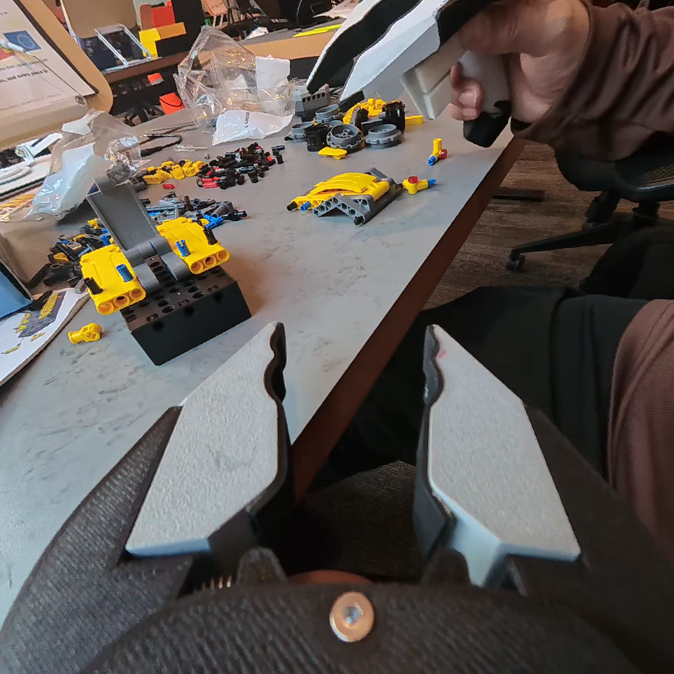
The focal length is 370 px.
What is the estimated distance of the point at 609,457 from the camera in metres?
0.196

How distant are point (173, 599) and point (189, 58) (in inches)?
27.99

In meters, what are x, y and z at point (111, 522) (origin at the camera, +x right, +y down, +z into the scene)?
(-0.040, 0.034, 0.065)

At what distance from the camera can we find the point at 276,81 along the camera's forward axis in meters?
0.579

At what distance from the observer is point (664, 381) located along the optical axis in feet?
0.605

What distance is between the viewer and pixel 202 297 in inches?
7.60

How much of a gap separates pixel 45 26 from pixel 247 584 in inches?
31.16

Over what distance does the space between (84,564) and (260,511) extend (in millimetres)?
28

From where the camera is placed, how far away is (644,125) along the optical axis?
26.4 cm

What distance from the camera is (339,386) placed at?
16.6 centimetres

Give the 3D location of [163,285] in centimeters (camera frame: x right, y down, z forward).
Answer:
(-9.4, -2.7, 20.8)

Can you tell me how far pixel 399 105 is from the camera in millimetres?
423

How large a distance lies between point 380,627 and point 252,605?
0.018 meters

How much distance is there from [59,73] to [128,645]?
2.417 feet

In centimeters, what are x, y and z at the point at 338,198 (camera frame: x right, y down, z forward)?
(0.2, -10.1, 28.0)

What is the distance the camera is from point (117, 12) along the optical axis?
1.801 m

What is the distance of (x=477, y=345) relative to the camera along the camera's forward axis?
11.83 inches
